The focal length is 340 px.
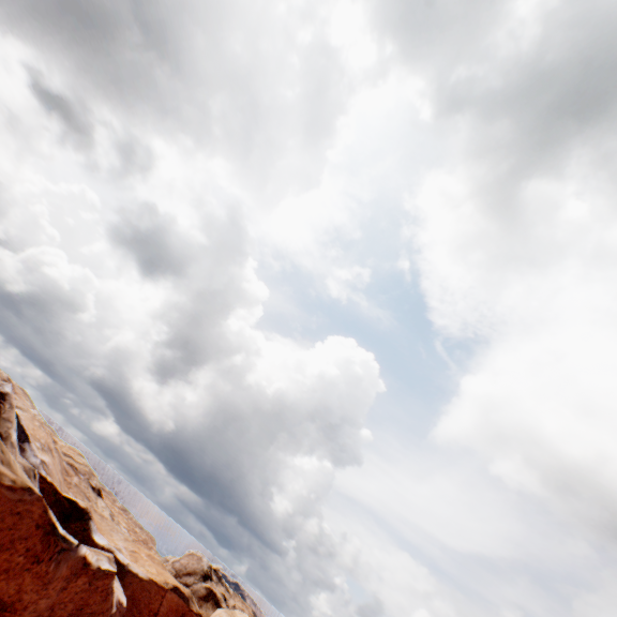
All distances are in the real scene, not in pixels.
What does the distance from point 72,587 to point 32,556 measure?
181 inches

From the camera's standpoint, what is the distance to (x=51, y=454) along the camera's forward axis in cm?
3158

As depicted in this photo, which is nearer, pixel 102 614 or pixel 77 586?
pixel 77 586

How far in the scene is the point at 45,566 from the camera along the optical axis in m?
11.2

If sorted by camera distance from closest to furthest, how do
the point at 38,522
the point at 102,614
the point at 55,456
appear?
1. the point at 38,522
2. the point at 102,614
3. the point at 55,456

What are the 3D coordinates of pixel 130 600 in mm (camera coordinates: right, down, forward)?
(-14424, 23579, 26675)

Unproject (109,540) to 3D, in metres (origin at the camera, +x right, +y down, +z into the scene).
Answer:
(-17.96, 20.97, 29.95)

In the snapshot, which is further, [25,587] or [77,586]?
[77,586]

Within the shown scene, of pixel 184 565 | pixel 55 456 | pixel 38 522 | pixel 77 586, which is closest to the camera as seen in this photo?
pixel 38 522

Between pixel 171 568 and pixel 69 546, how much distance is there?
1763 inches

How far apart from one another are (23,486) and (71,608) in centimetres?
903

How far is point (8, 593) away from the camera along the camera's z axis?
1039cm

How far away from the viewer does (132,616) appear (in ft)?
87.9

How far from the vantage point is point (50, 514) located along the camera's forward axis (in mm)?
10832

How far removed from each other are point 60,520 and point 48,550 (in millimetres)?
21485

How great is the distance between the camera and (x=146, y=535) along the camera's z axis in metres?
58.2

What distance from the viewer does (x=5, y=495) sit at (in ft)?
30.4

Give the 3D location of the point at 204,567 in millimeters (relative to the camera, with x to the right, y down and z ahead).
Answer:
(-14706, 36276, 46602)

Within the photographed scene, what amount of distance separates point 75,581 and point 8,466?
7.61 metres

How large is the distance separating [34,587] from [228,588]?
60.6 m

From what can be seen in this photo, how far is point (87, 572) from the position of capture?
1394cm

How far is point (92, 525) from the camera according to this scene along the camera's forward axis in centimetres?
2738

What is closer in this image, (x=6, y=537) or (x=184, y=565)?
(x=6, y=537)
